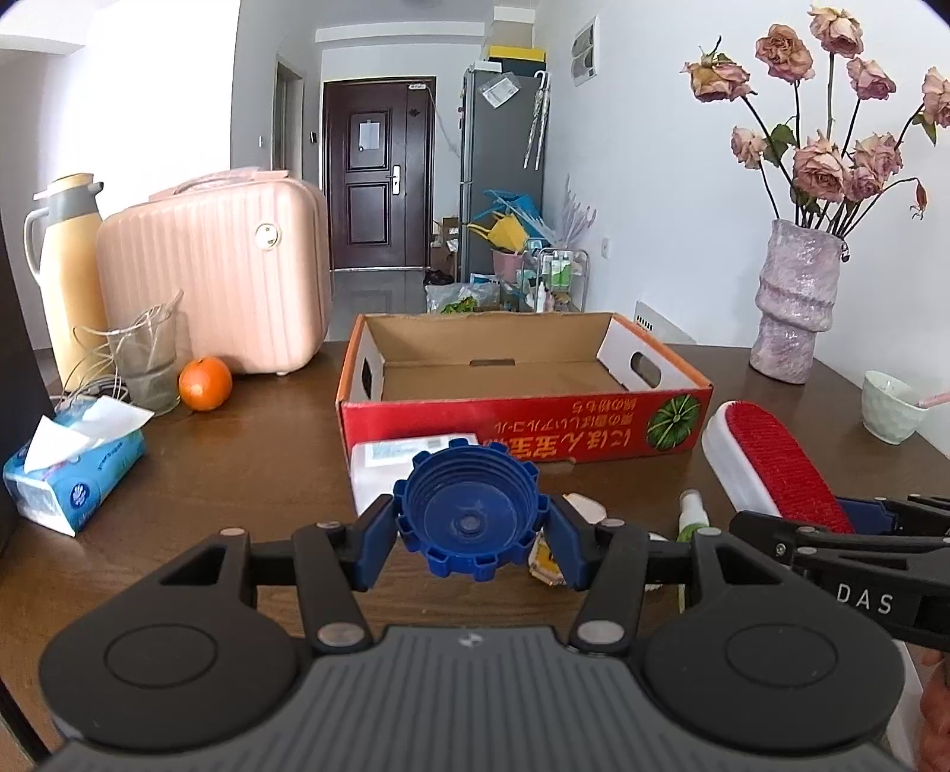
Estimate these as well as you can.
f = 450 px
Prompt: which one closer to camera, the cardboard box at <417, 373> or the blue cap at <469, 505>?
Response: The blue cap.

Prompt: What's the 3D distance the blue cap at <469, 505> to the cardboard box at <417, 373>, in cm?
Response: About 38cm.

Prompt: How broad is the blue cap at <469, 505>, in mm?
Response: About 49mm.

